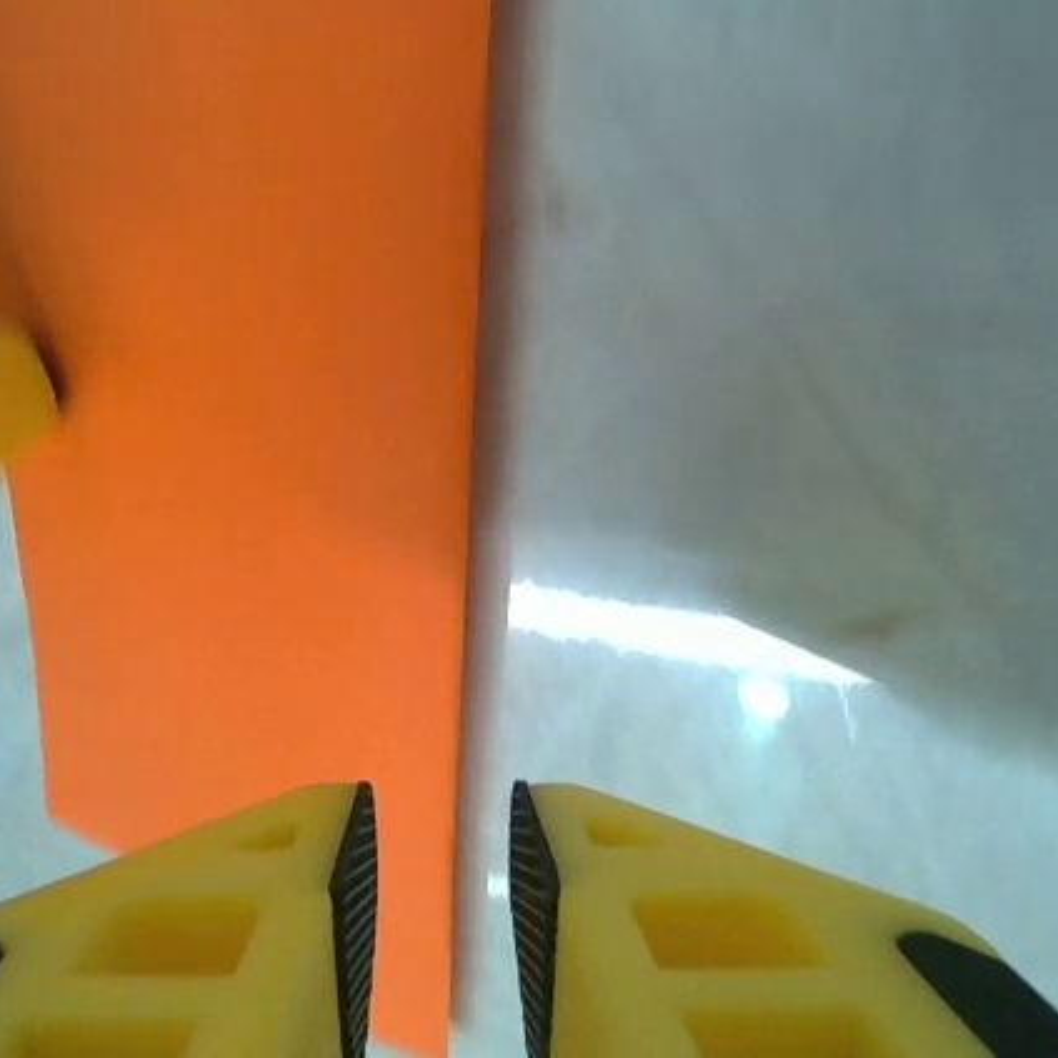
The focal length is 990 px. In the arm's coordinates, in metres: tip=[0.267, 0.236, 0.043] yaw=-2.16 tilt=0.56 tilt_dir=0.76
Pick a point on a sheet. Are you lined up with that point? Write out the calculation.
Sheet: pixel (238, 358)
Where the gripper would land: (587, 664)
Error right in the image: about -0.052 m
Error up in the image: about 0.033 m
Image right, in the arm's axes = (cos(yaw), sin(yaw)) = (cos(-2.16), sin(-2.16)) = (-0.556, -0.831)
Image up, in the arm's axes = (-sin(yaw), cos(yaw)) = (0.831, -0.556)
Move = error right * image right + error up * image up = -0.052 * (-0.556, -0.831) + 0.033 * (0.831, -0.556) = (0.056, 0.025) m
Goal = tip + move = (0.267, 0.236) + (0.056, 0.025) = (0.323, 0.261) m
Distance to move = sqrt(0.056^2 + 0.025^2) = 0.061 m
Lined up (within 0.02 m)? 0.061 >= 0.02, so no
